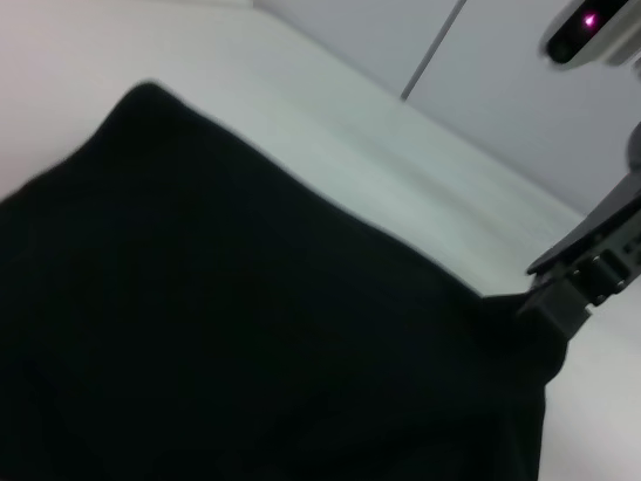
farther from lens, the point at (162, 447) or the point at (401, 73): The point at (401, 73).
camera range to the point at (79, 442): 20.7cm.
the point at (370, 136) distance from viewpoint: 62.6cm.
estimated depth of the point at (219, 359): 25.9cm.
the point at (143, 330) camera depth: 25.2cm.
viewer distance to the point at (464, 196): 61.6cm.
